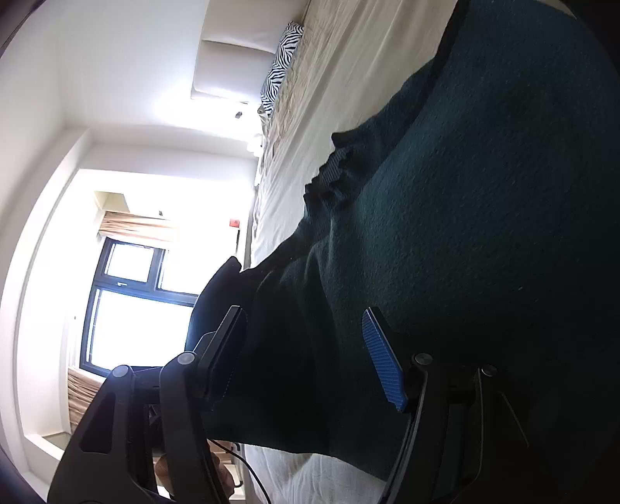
what is distance of the spot at pixel (152, 324) to the camera

226 centimeters.

Not the pixel distance, the real one: how far is the spot at pixel (98, 268) from the bed near (341, 78)?

327 centimeters.

